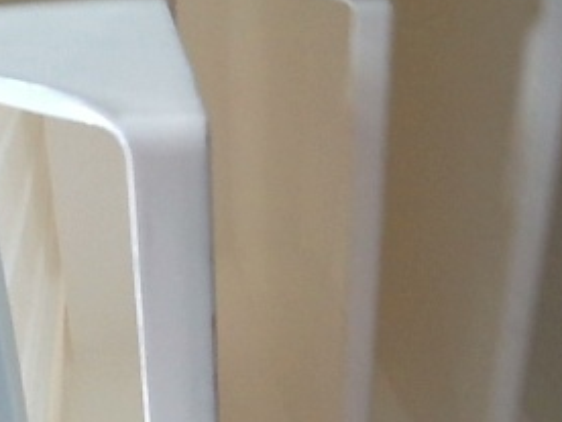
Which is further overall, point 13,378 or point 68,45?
point 13,378

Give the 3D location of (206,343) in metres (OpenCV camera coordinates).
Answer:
(-0.012, 0.022, 0.131)

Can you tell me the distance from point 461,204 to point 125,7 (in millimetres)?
150

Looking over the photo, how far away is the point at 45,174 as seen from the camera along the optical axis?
1.334 feet

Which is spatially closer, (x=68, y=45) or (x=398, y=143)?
(x=68, y=45)

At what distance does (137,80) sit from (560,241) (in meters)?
0.24

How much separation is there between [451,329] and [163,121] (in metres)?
0.23

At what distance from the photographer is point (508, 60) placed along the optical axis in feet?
0.92

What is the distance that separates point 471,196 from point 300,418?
13.7 centimetres

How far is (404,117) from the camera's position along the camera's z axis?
11.28 inches

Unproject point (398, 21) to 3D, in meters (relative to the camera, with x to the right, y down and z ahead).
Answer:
(0.039, -0.064, 0.270)

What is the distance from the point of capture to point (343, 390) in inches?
11.46

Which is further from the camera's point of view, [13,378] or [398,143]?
[398,143]

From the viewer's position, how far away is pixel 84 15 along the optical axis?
20.1 cm

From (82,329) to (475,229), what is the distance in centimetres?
25.3

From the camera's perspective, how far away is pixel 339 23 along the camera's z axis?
25.6 cm

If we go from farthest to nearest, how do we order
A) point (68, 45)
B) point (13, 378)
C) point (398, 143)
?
1. point (398, 143)
2. point (13, 378)
3. point (68, 45)

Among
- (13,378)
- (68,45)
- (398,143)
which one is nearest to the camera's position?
(68,45)

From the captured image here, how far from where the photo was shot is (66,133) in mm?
425

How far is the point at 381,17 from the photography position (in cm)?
24.2

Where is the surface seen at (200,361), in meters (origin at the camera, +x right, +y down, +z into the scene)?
(-0.014, 0.025, 0.132)

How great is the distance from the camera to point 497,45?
27.6cm
